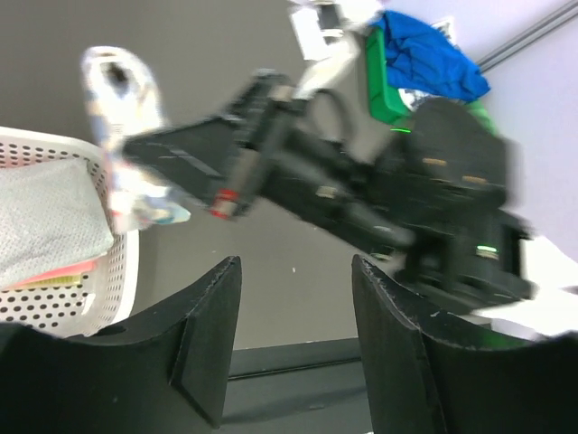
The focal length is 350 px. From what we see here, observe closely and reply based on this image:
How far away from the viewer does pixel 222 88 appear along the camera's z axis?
2.021 ft

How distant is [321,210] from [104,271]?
1.103ft

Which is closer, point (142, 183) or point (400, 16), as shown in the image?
point (142, 183)

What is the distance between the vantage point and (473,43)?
3.036ft

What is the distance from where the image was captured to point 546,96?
0.853 metres

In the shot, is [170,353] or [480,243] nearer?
[170,353]

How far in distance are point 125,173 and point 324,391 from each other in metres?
0.474

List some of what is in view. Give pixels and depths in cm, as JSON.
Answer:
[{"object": "folded pale grey-mint towel", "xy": [44, 221], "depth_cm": 38.0}]

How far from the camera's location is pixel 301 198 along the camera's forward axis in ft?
0.778

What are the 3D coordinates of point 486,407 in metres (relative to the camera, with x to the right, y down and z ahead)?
(0.027, 0.027, 0.049)

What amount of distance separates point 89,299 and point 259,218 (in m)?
0.271

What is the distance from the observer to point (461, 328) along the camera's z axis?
7.4 centimetres

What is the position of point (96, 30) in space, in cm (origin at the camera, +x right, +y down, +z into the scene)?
(-29.7, -28.1, 52.4)

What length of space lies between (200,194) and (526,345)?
226 millimetres

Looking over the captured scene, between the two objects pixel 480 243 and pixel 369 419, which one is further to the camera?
pixel 369 419

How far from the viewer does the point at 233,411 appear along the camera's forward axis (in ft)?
1.599

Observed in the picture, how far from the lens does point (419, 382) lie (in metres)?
0.066

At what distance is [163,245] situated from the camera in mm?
499
